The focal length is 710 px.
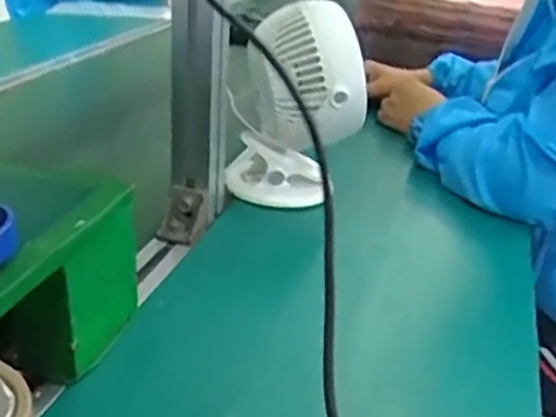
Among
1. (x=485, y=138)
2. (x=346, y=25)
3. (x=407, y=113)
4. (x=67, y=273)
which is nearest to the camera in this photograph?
(x=67, y=273)

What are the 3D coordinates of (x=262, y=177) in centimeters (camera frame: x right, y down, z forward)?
(-1.5, -3.2, 72.7)

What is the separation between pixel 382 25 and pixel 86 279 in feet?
2.45

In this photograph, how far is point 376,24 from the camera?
1.09 meters

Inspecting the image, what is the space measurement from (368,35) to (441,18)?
7.59 inches

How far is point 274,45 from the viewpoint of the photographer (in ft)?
2.29

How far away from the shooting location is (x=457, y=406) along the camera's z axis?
2.247ft

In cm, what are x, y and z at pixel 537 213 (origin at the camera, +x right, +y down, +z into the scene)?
(26.3, 0.5, 72.6)

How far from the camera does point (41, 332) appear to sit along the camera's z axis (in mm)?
445

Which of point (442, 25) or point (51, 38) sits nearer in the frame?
point (442, 25)

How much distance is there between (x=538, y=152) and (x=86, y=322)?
47.4cm

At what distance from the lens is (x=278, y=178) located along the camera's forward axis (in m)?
0.72

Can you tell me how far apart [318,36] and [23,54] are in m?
1.62

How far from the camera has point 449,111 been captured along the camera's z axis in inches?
32.47

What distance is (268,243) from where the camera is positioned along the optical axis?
0.61 metres

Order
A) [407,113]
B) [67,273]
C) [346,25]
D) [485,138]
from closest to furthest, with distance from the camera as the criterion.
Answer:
[67,273] < [346,25] < [485,138] < [407,113]

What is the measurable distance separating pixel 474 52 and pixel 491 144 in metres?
0.42

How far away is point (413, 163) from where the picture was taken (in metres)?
0.86

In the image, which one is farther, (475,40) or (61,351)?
(475,40)

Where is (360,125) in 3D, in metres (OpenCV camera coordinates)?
(0.096, -0.097, 0.827)

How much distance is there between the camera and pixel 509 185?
29.20 inches

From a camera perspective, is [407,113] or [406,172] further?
[407,113]

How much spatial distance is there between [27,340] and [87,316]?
39 millimetres
